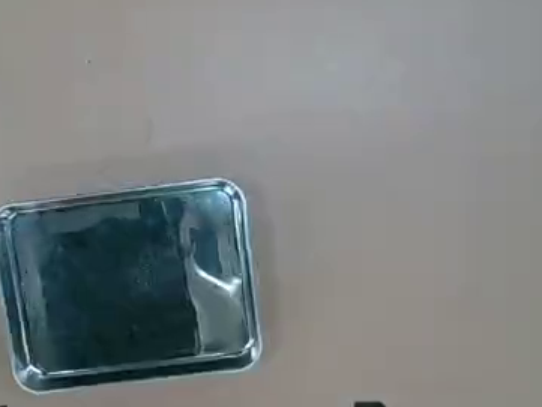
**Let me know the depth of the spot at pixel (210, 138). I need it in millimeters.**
596 millimeters.

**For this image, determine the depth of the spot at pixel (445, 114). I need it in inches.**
24 inches.

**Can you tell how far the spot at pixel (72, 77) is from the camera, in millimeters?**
578 millimeters.

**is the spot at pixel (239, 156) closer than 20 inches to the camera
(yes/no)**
No.

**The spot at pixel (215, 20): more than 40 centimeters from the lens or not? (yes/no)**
Yes.

